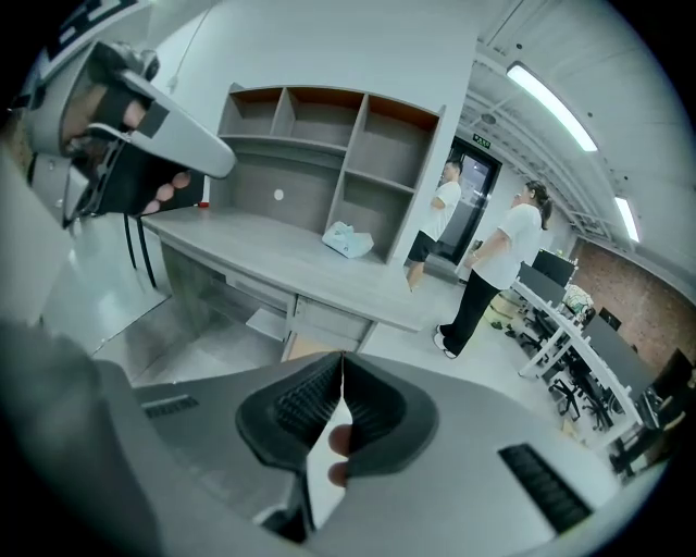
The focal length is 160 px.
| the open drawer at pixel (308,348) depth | 500 mm. |
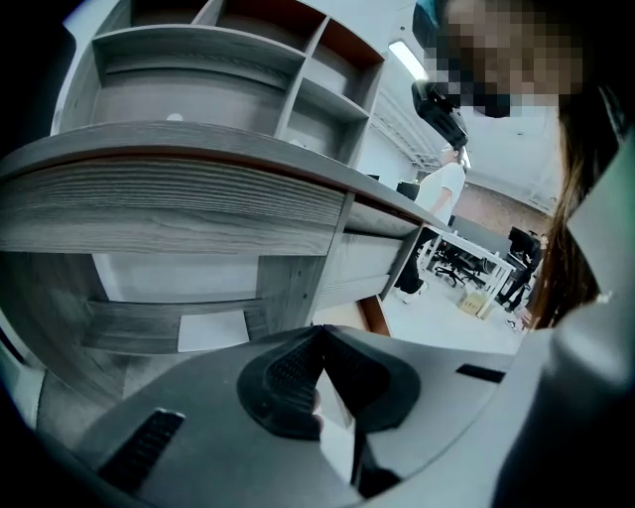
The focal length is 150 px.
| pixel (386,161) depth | 3791 mm. |
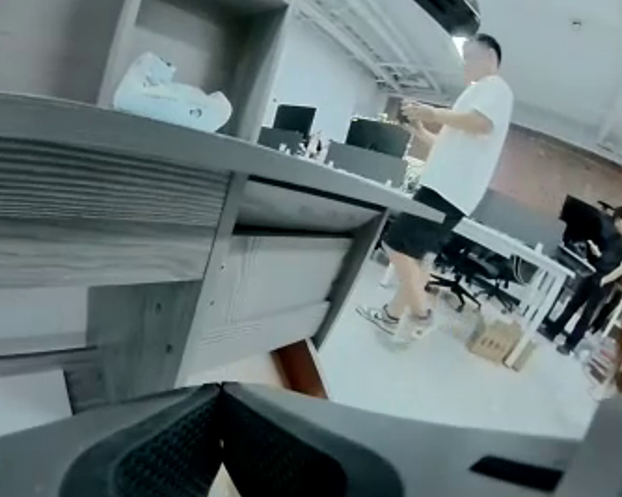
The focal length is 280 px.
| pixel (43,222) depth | 79 mm. |
